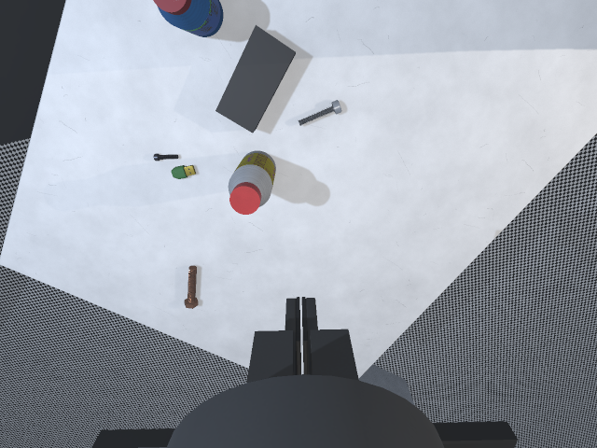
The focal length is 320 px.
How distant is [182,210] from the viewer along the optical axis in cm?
44.9

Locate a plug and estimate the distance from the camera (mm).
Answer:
(183, 172), 416 mm

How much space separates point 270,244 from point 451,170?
269mm

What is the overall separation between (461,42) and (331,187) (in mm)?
222

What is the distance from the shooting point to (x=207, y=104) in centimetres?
39.1

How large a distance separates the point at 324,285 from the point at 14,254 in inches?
18.39

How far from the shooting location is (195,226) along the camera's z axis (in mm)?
460

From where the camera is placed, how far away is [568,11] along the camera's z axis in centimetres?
35.3

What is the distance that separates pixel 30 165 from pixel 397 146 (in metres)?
0.482

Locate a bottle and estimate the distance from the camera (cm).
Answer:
[252,182], 32.4 cm

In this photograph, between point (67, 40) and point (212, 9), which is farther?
point (67, 40)

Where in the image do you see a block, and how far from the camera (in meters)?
(255, 79), 0.351 meters

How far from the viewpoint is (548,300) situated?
1.572 metres

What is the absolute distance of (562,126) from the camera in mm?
404

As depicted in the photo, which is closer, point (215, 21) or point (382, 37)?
point (215, 21)

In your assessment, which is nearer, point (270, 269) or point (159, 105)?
point (159, 105)

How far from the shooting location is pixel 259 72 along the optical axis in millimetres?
348

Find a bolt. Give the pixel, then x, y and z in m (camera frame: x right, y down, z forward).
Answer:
(334, 108), at (0.043, -0.136, 0.379)

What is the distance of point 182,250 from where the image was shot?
47.6 cm

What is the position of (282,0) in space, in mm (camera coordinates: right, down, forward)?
(-18, -242, 347)

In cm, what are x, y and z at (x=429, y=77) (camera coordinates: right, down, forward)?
(15.5, -17.3, 38.0)
